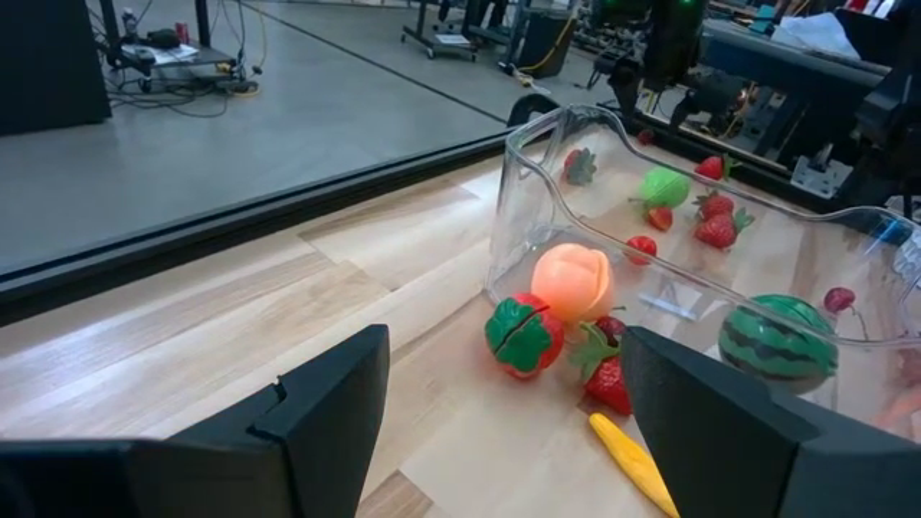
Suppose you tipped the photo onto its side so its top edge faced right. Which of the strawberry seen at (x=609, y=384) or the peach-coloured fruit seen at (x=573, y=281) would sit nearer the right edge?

the peach-coloured fruit

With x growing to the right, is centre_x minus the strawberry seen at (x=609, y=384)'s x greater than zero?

no

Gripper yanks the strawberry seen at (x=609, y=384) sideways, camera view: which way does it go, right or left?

left

